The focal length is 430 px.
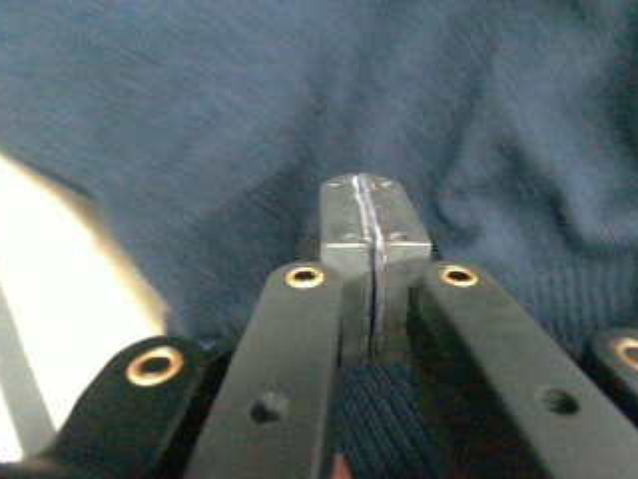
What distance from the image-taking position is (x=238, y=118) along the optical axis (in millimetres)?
168

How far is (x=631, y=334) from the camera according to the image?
0.065 metres

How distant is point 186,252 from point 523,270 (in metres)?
0.125

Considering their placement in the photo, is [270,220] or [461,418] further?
[270,220]

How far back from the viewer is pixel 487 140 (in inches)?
6.18

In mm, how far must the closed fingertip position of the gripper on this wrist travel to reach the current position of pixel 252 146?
76

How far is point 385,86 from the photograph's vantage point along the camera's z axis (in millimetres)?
165

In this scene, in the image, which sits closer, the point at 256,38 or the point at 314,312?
the point at 314,312

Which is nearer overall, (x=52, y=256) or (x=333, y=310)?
(x=333, y=310)

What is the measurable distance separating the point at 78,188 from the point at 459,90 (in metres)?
0.152

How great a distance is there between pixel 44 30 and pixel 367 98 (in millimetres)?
131

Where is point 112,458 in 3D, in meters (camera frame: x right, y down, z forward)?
(-0.023, 0.024, 0.049)

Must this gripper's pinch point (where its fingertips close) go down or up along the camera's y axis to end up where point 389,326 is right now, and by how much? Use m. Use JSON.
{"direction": "down", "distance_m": 0.023}

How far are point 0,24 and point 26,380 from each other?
0.141 metres

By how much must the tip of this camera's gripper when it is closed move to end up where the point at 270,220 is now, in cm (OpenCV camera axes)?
(-2.8, -0.3, 6.3)

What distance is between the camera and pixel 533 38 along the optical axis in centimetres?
15.4

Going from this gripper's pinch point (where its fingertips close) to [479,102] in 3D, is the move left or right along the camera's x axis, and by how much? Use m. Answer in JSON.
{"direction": "right", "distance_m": 0.051}

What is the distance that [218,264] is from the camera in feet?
0.558

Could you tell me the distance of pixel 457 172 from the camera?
0.526ft

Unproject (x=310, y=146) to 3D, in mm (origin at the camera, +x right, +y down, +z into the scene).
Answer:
(-3, -36, 169)

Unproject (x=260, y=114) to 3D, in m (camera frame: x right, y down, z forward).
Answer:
(-0.022, -0.048, 0.168)

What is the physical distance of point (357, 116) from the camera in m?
0.167

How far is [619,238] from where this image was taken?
0.468 feet

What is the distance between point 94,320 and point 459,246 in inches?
5.65

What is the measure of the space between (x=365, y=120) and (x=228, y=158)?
5.5 centimetres
